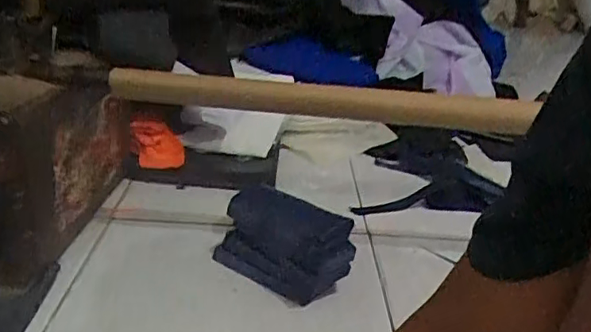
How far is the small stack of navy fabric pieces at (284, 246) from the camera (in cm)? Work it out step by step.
Edge pixels: (227, 209), (353, 259)
Physical size ≈ 18.2 cm
Apparent size = √((353 - 227)² + (259 - 209)²) = 136 px
Focal length ≈ 580 px
Depth = focal length × physical size / apparent size = 580 × 18.2 / 136 = 77.6 cm
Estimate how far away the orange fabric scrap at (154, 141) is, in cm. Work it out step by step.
Edge pixels: (132, 148), (184, 148)
Physical size ≈ 9.6 cm
Apparent size = 184 - 132 = 52 px
Depth = focal length × physical size / apparent size = 580 × 9.6 / 52 = 107.1 cm
